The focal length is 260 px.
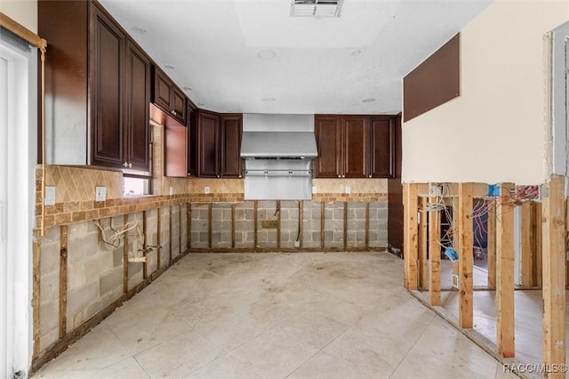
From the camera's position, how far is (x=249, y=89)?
10.5ft

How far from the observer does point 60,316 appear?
5.93 feet

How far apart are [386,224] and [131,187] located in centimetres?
404

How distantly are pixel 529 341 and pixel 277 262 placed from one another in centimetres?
281

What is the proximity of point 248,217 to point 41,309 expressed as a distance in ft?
10.1

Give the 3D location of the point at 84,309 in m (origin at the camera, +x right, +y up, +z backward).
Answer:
(-1.58, -0.95, -2.04)

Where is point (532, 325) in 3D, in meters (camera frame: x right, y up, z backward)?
(2.09, -1.15, -2.18)

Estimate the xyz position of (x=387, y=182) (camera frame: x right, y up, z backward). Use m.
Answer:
(1.87, 0.12, -4.69)

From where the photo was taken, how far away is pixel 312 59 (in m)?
2.40

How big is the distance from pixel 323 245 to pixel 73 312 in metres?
3.50

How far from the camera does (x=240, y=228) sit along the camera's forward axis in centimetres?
457

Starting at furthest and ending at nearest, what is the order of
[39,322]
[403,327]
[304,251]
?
1. [304,251]
2. [403,327]
3. [39,322]

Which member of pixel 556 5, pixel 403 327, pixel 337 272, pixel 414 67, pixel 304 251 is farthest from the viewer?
pixel 304 251

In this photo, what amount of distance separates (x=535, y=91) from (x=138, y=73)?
2.79 metres

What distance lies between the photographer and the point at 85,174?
204 centimetres

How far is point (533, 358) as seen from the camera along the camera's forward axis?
1.74 meters

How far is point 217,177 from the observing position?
422 centimetres

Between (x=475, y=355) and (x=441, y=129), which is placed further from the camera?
(x=441, y=129)

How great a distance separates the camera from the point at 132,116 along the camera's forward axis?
2109 millimetres

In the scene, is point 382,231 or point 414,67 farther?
point 382,231

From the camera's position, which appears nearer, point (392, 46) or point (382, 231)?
point (392, 46)

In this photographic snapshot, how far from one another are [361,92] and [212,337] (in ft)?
10.2

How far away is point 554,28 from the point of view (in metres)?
1.30
